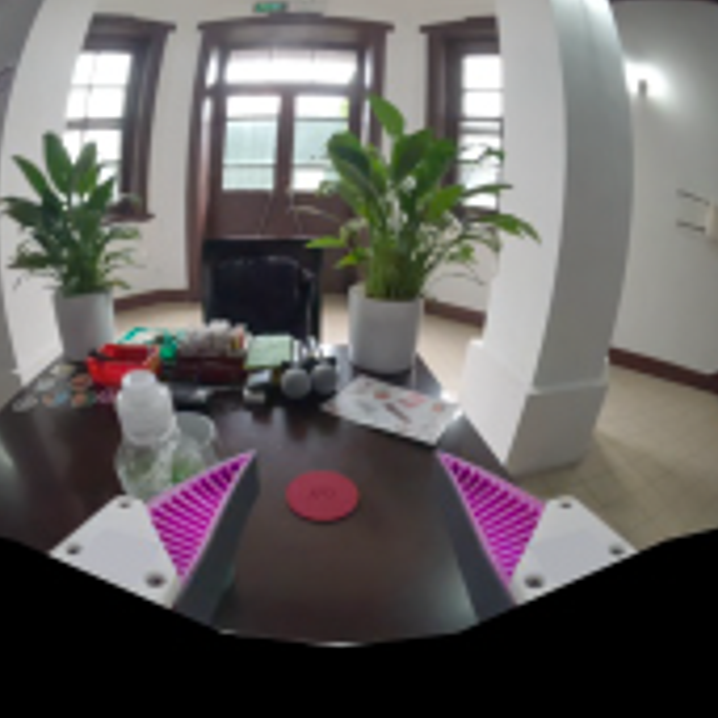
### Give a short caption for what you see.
Dark table with plants and assorted items

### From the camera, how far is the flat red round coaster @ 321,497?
43.7 centimeters

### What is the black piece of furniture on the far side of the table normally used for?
It is normally used for sitting on.

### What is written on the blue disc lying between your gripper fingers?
The disc is red, not blue; its marking is too blurry to read.

